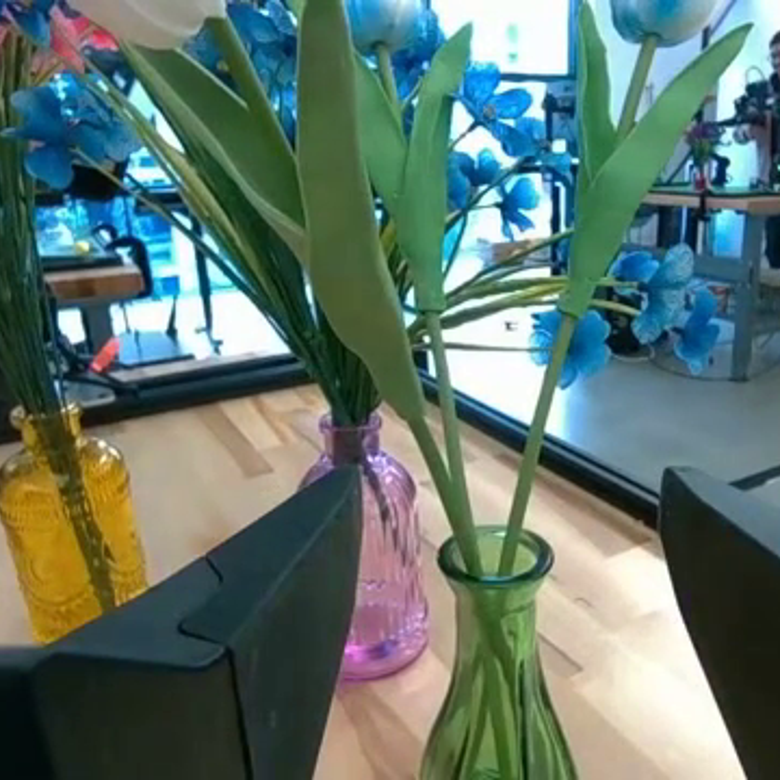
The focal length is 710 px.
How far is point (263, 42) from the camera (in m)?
0.25
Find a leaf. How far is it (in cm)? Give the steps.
Pixel: (352, 284)
Edges: (308, 221), (374, 208)
Size in pixels = sqrt((374 - 308)^2 + (221 - 208)^2) = 67 px
True size: about 1.4 cm
Distance = focal length * true size / size in pixels = 710 * 1.4 / 67 = 14.8 cm
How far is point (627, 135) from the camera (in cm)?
20.8
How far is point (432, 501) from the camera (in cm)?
52.3
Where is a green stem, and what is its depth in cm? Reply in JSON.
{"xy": [651, 40], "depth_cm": 21.2}
